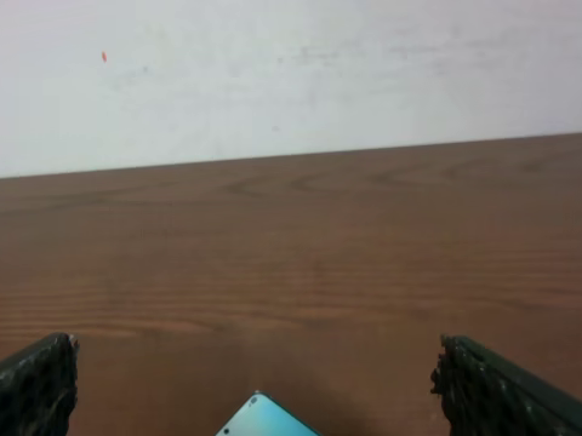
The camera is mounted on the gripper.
Input: Distance of the phone from the gripper fingertips (cm)?
Output: 17.7
